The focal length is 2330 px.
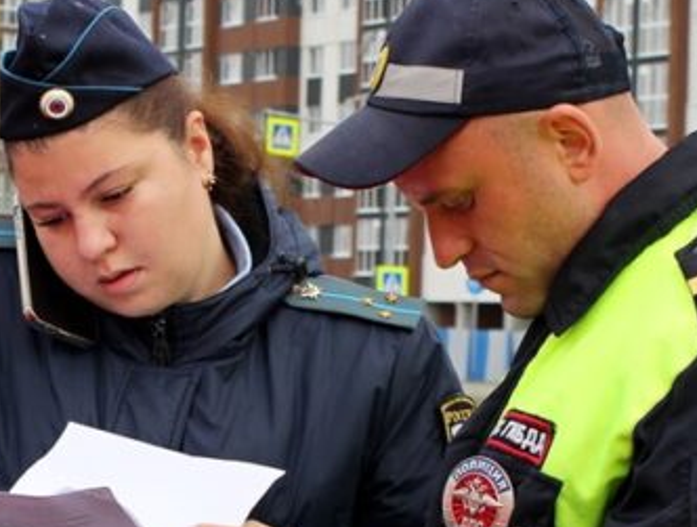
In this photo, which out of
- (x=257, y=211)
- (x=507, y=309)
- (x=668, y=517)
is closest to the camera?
(x=668, y=517)

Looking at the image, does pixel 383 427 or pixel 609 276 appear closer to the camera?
pixel 609 276

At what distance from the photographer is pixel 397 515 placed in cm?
288

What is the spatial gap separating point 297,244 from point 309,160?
1.76 feet

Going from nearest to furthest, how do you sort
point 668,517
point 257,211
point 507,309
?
point 668,517 < point 507,309 < point 257,211

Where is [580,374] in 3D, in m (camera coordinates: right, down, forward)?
(0.22, 0.10, 2.19)

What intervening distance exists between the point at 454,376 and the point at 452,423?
0.07 meters

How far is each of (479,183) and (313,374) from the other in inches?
23.8

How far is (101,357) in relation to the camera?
2.85 meters

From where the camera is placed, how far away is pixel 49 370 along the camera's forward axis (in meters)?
2.85

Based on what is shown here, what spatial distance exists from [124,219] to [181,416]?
0.25 metres

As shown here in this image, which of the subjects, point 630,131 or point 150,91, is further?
point 150,91

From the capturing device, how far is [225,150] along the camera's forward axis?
3.03 m

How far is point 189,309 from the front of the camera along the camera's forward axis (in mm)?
2815

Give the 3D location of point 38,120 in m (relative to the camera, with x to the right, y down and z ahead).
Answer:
(-0.36, -0.17, 2.73)

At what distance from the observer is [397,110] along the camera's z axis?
231cm

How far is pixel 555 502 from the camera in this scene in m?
2.17

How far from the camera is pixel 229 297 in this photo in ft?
9.30

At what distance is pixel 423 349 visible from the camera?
2.92 meters

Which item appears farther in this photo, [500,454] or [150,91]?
[150,91]

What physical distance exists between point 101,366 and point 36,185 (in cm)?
25

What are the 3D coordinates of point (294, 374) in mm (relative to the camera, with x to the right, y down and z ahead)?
(-65, 136, 2839)

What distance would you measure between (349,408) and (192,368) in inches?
7.8
